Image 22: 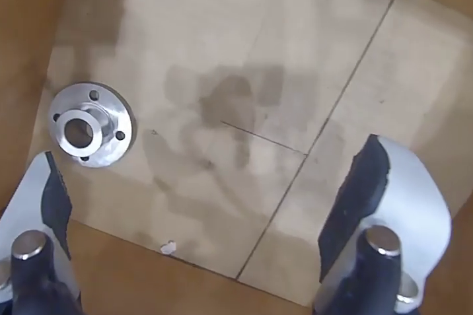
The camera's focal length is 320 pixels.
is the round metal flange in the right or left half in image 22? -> left
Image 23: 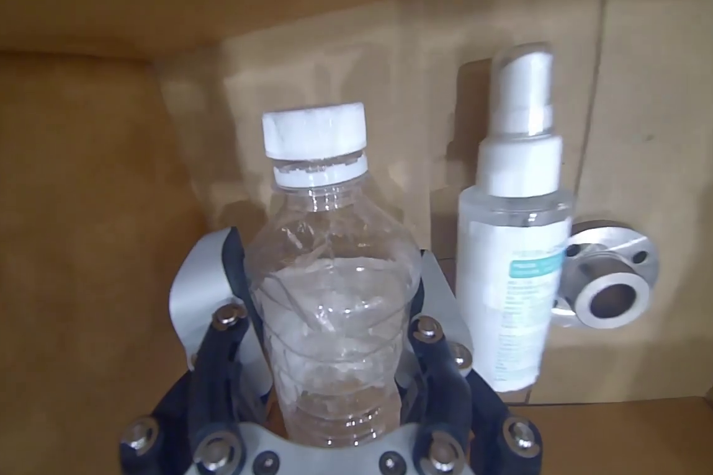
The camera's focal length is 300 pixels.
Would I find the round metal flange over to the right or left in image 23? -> right
